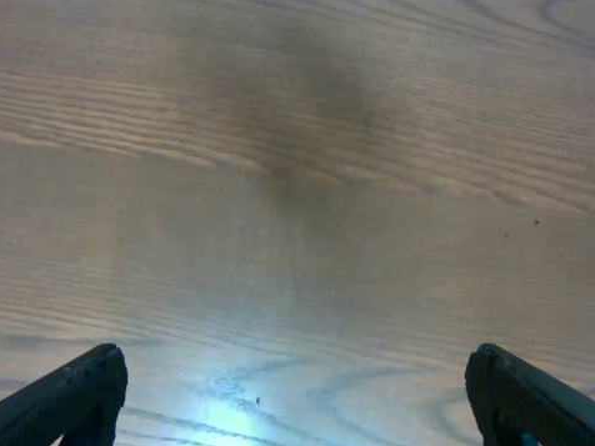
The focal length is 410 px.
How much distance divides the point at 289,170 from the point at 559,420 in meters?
0.38

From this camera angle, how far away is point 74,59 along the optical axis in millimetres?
441

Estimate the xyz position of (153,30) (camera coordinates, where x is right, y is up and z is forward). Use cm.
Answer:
(-16.2, 21.5, 45.2)

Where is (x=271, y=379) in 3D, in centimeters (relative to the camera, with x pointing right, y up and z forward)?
(-2.5, -15.2, 39.5)

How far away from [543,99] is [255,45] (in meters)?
0.33

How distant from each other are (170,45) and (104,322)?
0.997 feet

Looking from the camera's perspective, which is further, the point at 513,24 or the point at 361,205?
the point at 513,24

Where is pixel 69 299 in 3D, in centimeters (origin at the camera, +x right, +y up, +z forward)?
(-22.5, -7.5, 39.8)

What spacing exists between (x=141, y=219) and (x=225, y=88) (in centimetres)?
16.7

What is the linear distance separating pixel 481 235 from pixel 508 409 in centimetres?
38.3

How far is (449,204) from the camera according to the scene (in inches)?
17.08

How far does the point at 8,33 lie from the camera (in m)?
0.44

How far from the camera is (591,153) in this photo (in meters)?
0.45

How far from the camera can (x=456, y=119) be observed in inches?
17.78

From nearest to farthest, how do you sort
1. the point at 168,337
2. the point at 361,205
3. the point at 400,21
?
the point at 168,337 < the point at 361,205 < the point at 400,21

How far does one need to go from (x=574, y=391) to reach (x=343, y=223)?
35.7cm

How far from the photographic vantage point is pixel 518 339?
0.41 m

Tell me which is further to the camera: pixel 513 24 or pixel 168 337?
pixel 513 24

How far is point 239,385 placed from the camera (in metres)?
0.39

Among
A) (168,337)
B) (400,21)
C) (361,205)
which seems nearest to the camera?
(168,337)

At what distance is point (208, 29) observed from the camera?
0.46 metres

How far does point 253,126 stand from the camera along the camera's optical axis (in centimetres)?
43.8

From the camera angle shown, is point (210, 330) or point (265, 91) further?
point (265, 91)
